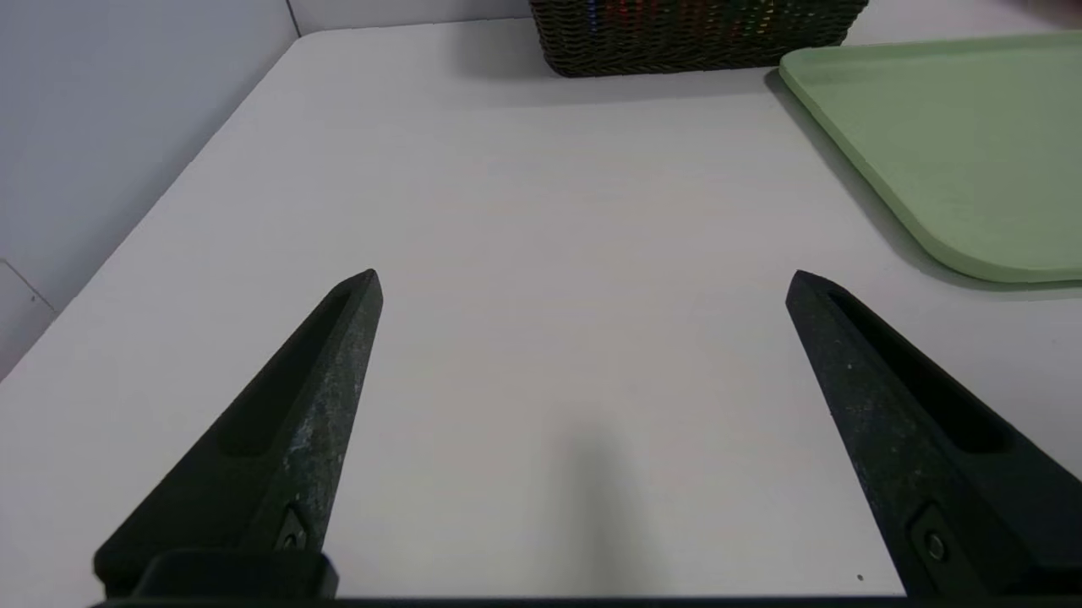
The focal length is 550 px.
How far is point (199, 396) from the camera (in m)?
0.23
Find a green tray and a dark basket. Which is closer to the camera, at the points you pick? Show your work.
Green tray: pixel (948, 115), depth ≈ 35.8 cm
Dark basket: pixel (606, 36), depth ≈ 40.6 cm
Depths: 35.8 < 40.6
Closer to the camera: green tray
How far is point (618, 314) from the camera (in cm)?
25.0
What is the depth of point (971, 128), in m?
0.34
